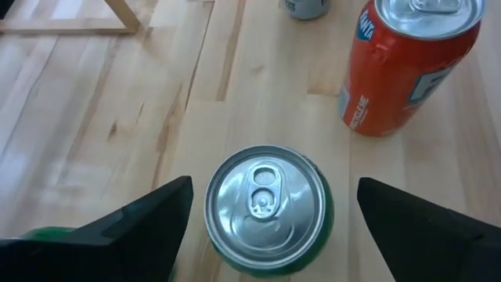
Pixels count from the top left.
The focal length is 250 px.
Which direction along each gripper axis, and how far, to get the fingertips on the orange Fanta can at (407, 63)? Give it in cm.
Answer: 7.7 centimetres to the right; 4.9 centimetres up; 5.2 centimetres forward
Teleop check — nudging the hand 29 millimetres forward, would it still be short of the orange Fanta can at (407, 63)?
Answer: yes
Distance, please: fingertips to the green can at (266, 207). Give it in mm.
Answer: 10 millimetres
